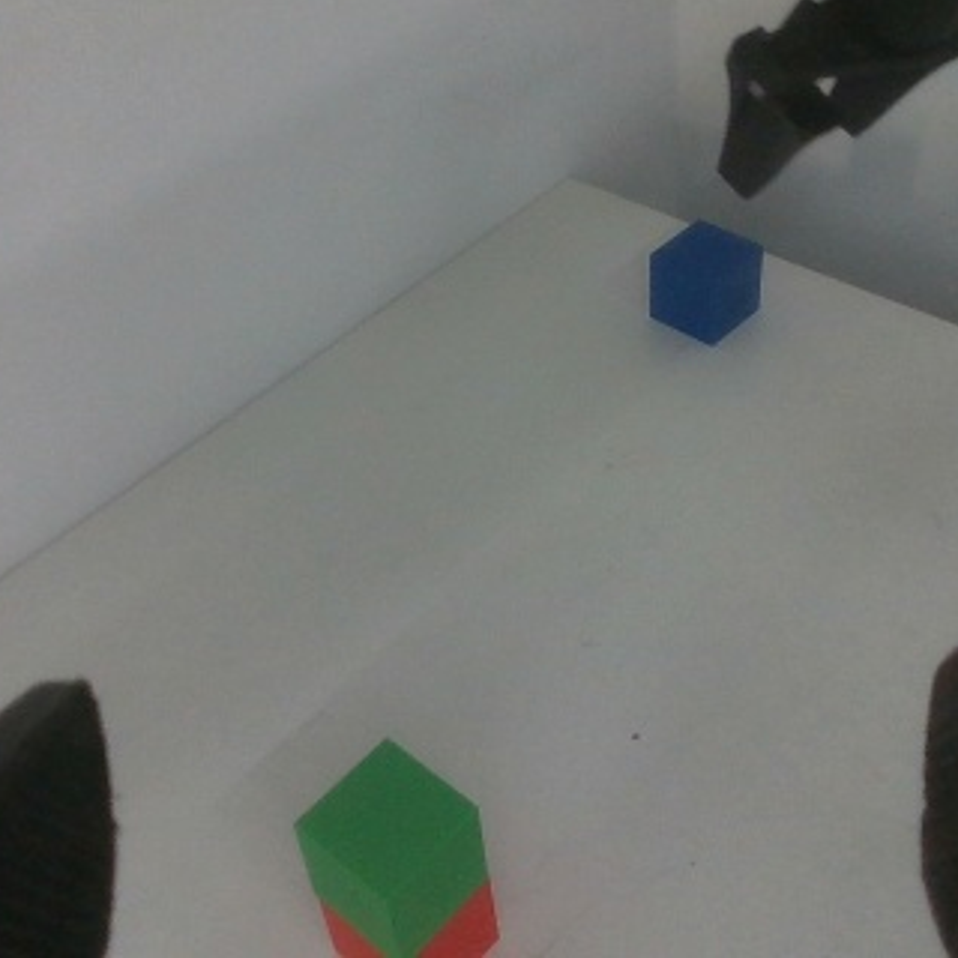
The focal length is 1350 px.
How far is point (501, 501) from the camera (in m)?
0.792
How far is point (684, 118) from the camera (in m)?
1.125
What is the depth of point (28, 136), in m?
0.678
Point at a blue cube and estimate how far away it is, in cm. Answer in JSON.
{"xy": [705, 267], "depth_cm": 85.1}
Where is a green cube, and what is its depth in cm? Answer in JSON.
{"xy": [393, 827], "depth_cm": 50.6}
